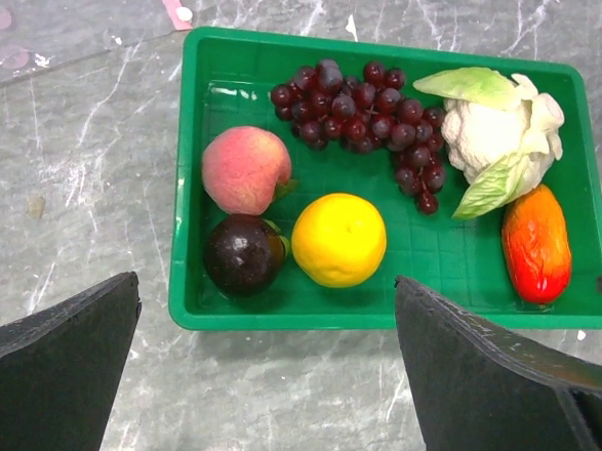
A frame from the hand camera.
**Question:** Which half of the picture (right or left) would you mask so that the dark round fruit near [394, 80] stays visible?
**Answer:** left

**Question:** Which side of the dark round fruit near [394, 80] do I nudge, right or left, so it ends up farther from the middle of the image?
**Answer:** left

